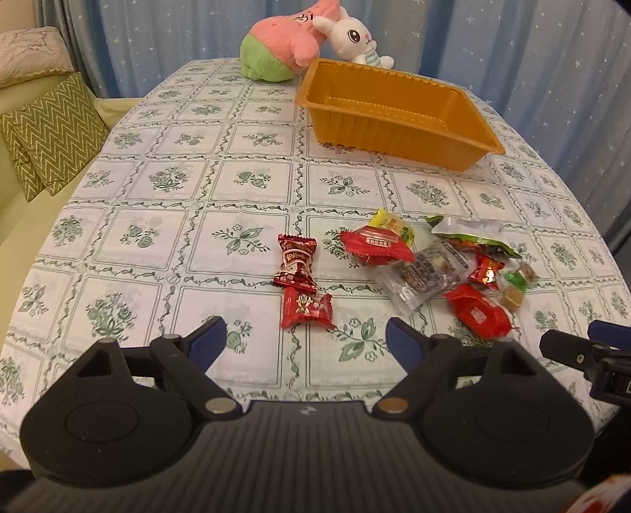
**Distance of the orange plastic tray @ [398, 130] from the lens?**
Somewhere near 12.3 inches.

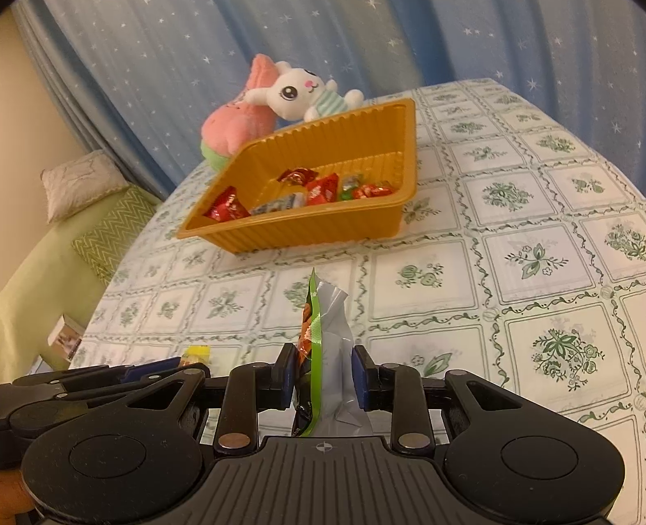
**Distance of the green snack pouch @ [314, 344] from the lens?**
Somewhere near 5.0 inches.

